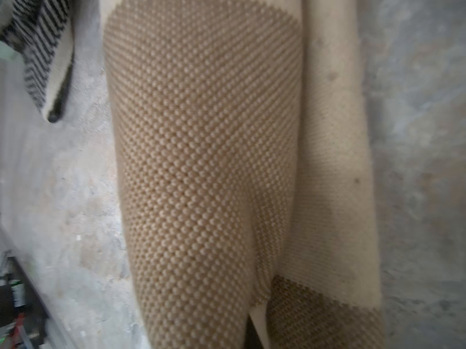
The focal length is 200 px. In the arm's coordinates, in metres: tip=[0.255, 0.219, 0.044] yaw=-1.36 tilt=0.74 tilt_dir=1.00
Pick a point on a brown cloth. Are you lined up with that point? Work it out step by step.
Brown cloth: pixel (215, 49)
Where the gripper would land if lowered straight down: (241, 270)
Offset right in the picture ~ 0.018 m, after correcting for the viewing angle (in raw pixels, the point is left of the landing spot)
Offset up in the picture ~ 0.092 m
Picture right, in the arm's axes = (cos(yaw), sin(yaw)) = (cos(-1.36), sin(-1.36)) = (0.209, -0.978)
Picture up, in the arm's axes = (-sin(yaw), cos(yaw)) = (0.978, 0.209)
Move = offset right * picture right + offset up * picture up = 0.018 * (0.209, -0.978) + 0.092 * (0.978, 0.209) = (0.094, 0.002) m
New position = tip + move = (0.255, 0.219) + (0.094, 0.002) = (0.349, 0.221) m
Length of the move = sqrt(0.094**2 + 0.002**2) = 0.094 m
Lined up (within 0.02 m)? 0.094 >= 0.02, so no
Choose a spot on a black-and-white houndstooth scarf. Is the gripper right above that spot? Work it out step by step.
Black-and-white houndstooth scarf: pixel (30, 24)
Where the gripper would land if lowered straight down: (241, 270)
Offset right in the picture ~ -0.281 m
Offset up in the picture ~ 0.248 m
Picture right, in the arm's axes = (cos(yaw), sin(yaw)) = (cos(-1.36), sin(-1.36)) = (0.209, -0.978)
Picture up, in the arm's axes = (-sin(yaw), cos(yaw)) = (0.978, 0.209)
Move = offset right * picture right + offset up * picture up = -0.281 * (0.209, -0.978) + 0.248 * (0.978, 0.209) = (0.184, 0.327) m
New position = tip + move = (0.255, 0.219) + (0.184, 0.327) = (0.439, 0.546) m
Length of the move = sqrt(0.184**2 + 0.327**2) = 0.375 m
Lined up (within 0.02 m)? 0.375 >= 0.02, so no
